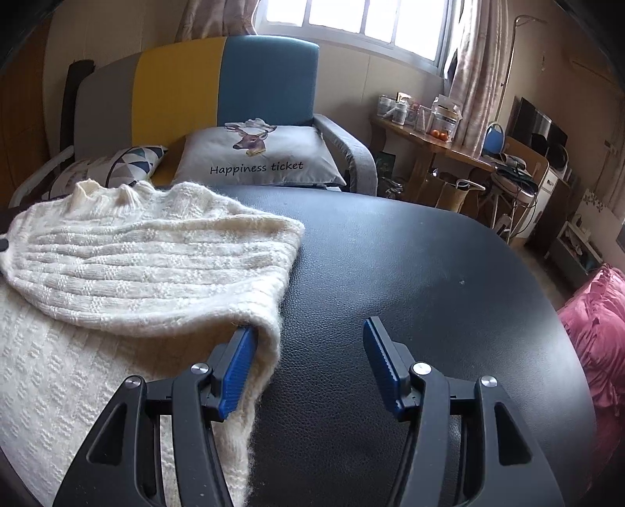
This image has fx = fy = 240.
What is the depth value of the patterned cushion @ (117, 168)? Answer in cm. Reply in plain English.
The estimated depth of the patterned cushion @ (117, 168) from the camera is 53.4 centimetres.
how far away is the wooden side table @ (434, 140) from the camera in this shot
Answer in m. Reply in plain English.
The wooden side table @ (434, 140) is at a depth of 0.795 metres.
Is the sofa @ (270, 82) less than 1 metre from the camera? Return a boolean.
True
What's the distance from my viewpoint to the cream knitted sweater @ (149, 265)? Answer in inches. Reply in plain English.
The distance from the camera to the cream knitted sweater @ (149, 265) is 6.1 inches.
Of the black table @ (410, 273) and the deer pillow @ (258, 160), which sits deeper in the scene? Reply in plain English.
Of the black table @ (410, 273) and the deer pillow @ (258, 160), the one with the larger depth is the deer pillow.
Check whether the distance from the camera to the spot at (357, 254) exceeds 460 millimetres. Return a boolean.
False
